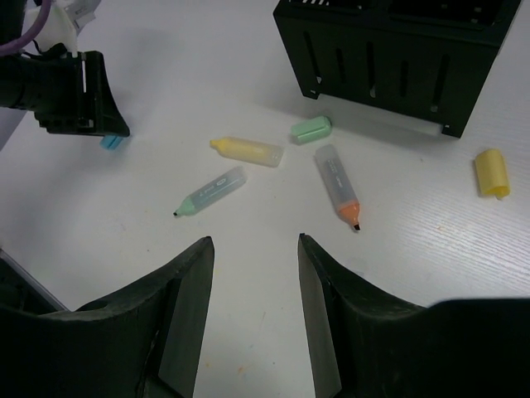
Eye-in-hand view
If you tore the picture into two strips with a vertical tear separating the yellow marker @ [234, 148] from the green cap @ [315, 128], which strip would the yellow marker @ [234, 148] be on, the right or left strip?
left
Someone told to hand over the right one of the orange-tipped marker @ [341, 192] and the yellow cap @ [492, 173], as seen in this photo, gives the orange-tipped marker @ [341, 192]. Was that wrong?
yes
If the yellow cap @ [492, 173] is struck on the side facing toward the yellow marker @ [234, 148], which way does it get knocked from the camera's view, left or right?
right
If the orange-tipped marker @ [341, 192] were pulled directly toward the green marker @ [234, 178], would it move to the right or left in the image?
left
